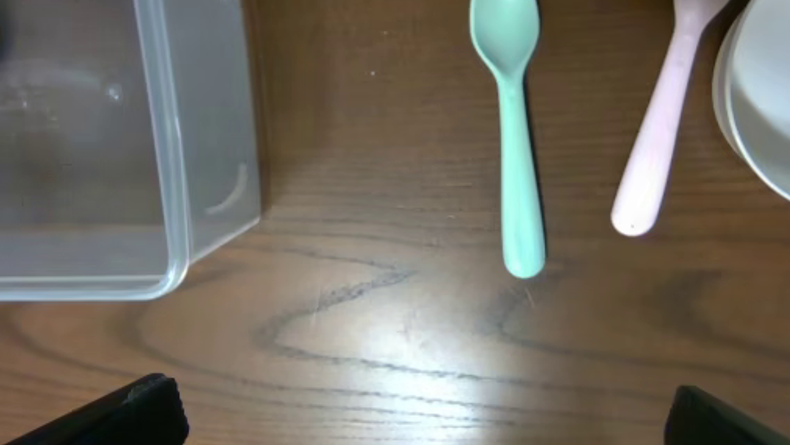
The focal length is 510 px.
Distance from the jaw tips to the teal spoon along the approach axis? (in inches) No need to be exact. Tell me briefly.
8 inches forward.
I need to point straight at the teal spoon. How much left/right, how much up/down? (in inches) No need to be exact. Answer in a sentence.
Translate 2 inches right and 3 inches up.
